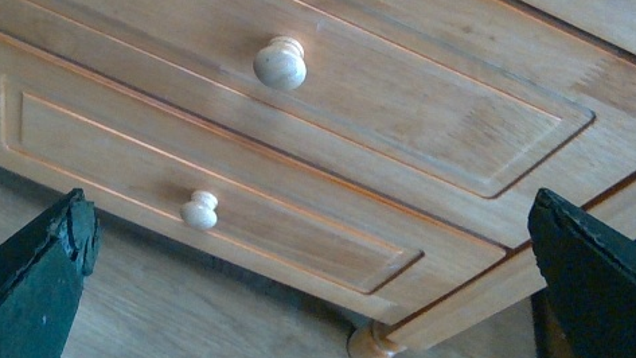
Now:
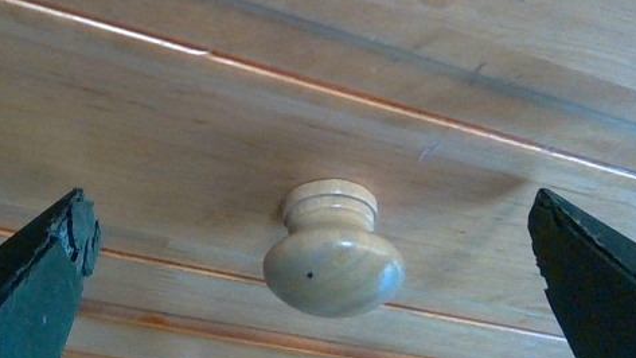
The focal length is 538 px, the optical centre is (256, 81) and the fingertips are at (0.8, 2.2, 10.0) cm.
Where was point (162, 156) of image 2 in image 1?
[222, 18]
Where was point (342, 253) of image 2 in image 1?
[279, 53]
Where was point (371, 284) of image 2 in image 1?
[290, 67]
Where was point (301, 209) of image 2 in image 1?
[271, 43]
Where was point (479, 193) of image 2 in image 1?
[343, 50]
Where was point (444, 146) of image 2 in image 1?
[325, 23]
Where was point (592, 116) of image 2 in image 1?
[374, 14]
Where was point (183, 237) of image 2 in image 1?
[226, 64]
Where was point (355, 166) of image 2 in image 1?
[293, 30]
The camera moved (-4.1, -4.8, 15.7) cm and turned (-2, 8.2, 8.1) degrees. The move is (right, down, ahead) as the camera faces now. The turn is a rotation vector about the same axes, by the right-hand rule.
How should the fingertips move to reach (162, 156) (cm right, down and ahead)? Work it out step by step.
Match in image 1: (222, 18)
Lens distortion: small
Without the rotation = (222, 18) rotated by (2, -8.2, -8.1) degrees = (133, 8)
Shift in y = 8 − 156 = -148 px
Pixels from centre = 8 − 81 = -73 px
Depth = (focal length × move down − pixels from centre × move ahead) ÷ shift = (538 × (-4.8) − (-73) × 15.7) ÷ (-148) = (-2582.4 − (-1146.1)) ÷ (-148) = -1436.3 ÷ (-148) = 9.7 cm
Right of the camera = (x − centre x) × depth ÷ focal length = (162 − 256) × 9.7 ÷ 538 = -1.7 cm
Down from the camera = (y − centre y) × depth ÷ focal length = (156 − 81) × 9.7 ÷ 538 = 1.4 cm
From the fingertips = (right, down, depth) − fingertips = (-1.7, 1.4, 9.7) − (0.8, 2.2, 10.0) = (-2.5, -0.8, -0.3) cm
Would closing now pinch that exact spot? maybe
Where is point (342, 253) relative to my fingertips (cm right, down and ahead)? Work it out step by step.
Match in image 1: (279, 53)
Lens distortion: small
Without the rotation = (279, 53) rotated by (2, -8.2, -8.1) degrees = (196, 36)
Shift in y = 36 − 253 = -217 px
Pixels from centre = 36 − 81 = -45 px
Depth = (focal length × move down − pixels from centre × move ahead) ÷ shift = (538 × (-4.8) − (-45) × 15.7) ÷ (-217) = (-2582.4 − (-706.5)) ÷ (-217) = -1875.9 ÷ (-217) = 8.6 cm
Right of the camera = (x − centre x) × depth ÷ focal length = (342 − 256) × 8.6 ÷ 538 = 1.4 cm
Down from the camera = (y − centre y) × depth ÷ focal length = (253 − 81) × 8.6 ÷ 538 = 2.7 cm
From the fingertips = (right, down, depth) − fingertips = (1.4, 2.7, 8.6) − (0.8, 2.2, 10.0) = (0.6, 0.5, -1.4) cm
Would closing now pinch that exact spot? yes
